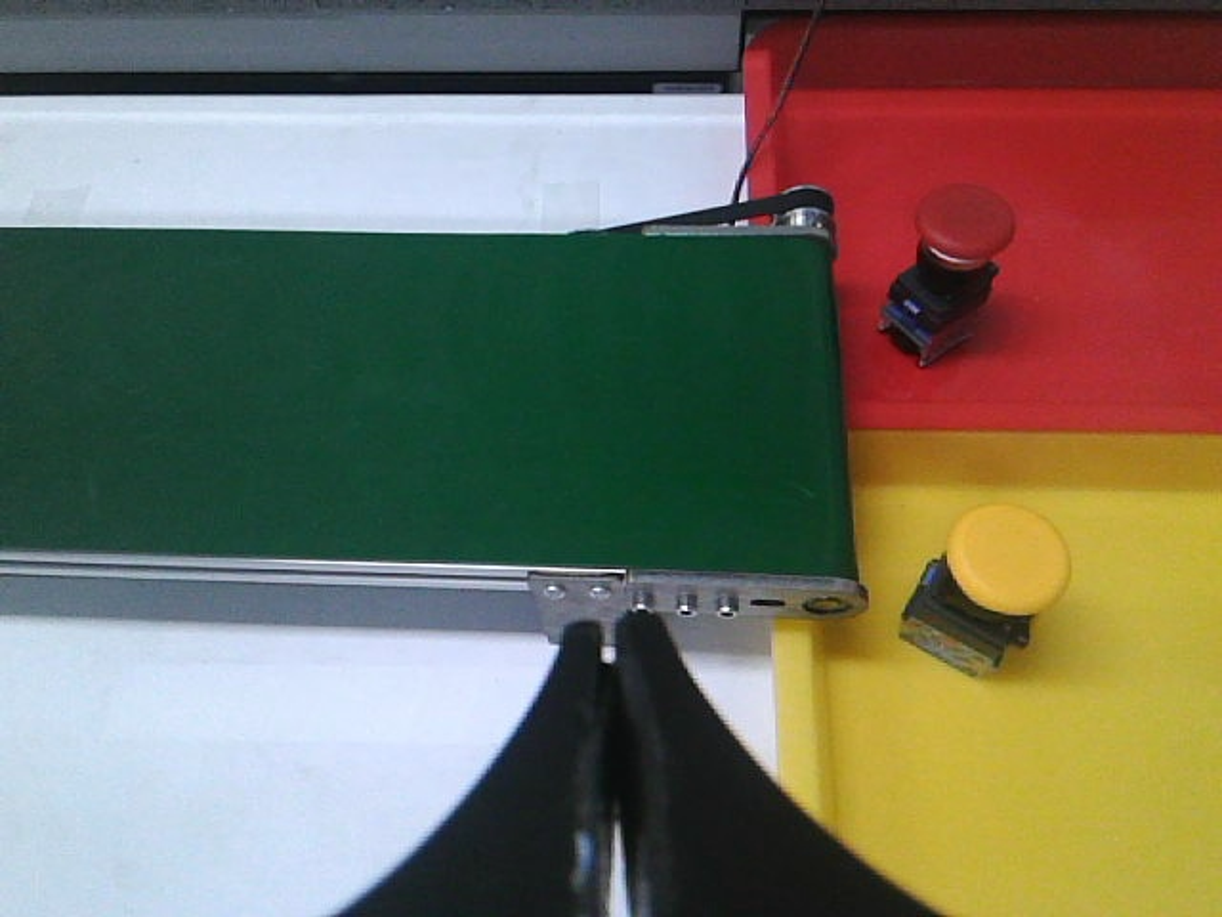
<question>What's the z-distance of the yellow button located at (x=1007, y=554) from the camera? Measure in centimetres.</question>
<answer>30.3 centimetres</answer>
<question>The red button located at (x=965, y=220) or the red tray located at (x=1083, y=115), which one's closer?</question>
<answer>the red button</answer>
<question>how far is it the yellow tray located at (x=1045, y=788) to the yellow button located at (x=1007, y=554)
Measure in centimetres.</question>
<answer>9.8 centimetres</answer>
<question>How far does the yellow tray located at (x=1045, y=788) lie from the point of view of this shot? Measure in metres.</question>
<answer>0.338 metres</answer>
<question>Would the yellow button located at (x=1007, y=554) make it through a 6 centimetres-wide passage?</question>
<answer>yes</answer>
